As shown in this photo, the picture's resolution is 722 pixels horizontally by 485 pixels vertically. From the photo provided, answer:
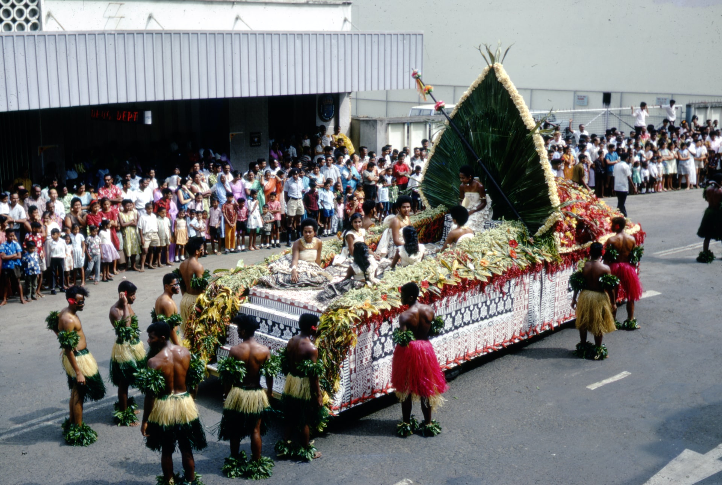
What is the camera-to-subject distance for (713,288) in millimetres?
13359

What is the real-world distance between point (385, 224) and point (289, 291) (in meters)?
2.16

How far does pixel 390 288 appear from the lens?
27.7ft

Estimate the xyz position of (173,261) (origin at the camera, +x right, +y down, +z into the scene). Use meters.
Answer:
(-3.62, 0.37, 15.23)

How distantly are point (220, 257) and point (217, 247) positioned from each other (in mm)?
646

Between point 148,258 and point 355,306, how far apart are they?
8.17 metres

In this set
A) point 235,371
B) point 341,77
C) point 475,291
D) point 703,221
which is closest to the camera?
point 235,371

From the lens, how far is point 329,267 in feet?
33.1

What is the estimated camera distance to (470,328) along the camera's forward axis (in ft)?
31.1

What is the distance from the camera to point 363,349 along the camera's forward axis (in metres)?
8.10

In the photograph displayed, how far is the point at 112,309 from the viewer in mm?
8312

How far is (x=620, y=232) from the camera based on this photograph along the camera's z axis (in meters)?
11.2

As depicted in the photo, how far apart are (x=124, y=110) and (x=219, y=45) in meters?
2.53

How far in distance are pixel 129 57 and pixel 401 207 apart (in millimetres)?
7659

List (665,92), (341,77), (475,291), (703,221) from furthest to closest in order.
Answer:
(665,92)
(341,77)
(703,221)
(475,291)

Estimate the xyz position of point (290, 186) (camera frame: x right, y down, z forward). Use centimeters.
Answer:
(-149, -119, 1675)

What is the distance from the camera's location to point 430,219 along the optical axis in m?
11.8

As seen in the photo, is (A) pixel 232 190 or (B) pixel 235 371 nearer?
(B) pixel 235 371

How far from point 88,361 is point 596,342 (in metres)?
6.18

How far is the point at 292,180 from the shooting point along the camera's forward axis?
55.0ft

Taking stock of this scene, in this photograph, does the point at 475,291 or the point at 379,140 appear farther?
the point at 379,140

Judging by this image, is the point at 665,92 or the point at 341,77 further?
the point at 665,92

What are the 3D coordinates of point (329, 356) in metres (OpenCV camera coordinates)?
(-0.31, 1.13, 7.77)
